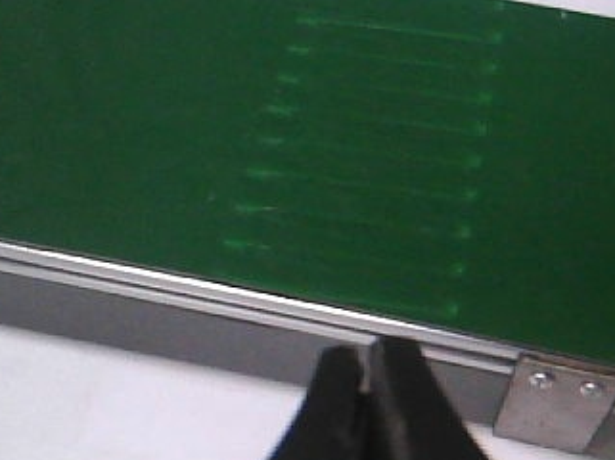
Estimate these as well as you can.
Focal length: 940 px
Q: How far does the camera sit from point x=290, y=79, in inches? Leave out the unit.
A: 13.7
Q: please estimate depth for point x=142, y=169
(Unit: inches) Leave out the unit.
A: 13.0
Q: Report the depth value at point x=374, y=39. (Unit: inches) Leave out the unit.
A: 14.0
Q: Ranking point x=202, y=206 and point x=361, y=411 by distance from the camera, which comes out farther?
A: point x=202, y=206
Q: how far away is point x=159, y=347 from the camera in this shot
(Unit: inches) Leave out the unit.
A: 14.2
